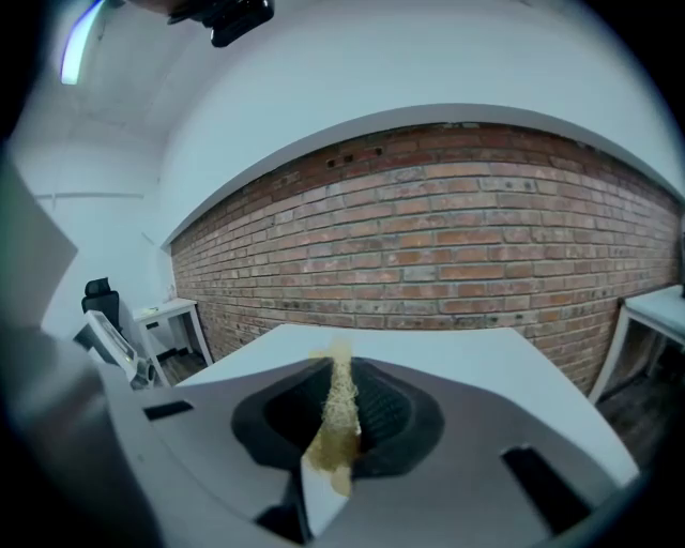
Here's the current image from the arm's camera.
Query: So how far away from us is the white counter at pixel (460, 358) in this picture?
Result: Around 11.6 in.
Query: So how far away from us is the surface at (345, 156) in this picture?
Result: Around 21.5 in.
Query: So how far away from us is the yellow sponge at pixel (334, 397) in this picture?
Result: Around 3.8 in.
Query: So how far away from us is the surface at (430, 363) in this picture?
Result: Around 12.0 in.
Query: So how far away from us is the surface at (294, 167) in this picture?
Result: Around 24.8 in.
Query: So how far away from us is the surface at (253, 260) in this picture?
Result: Around 31.2 in.
